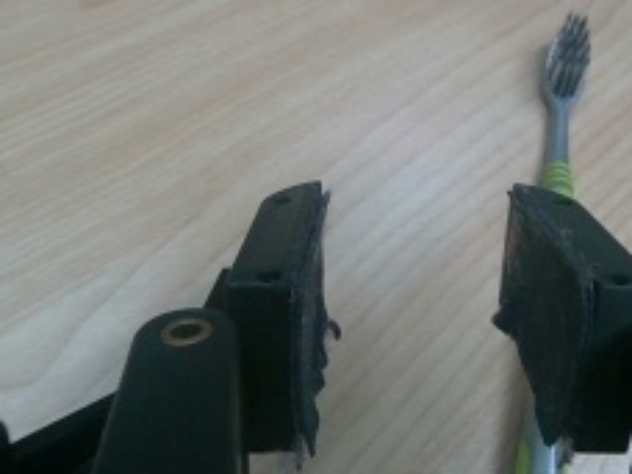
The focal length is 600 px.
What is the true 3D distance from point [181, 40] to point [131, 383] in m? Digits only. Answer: 0.16
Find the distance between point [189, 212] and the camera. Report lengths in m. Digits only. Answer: 0.17
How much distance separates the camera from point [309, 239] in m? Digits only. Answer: 0.09
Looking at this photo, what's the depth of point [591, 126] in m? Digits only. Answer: 0.19
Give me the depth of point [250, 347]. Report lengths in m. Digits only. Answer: 0.08
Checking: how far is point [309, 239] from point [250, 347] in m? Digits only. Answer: 0.02
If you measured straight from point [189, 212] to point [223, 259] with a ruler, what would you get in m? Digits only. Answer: 0.02
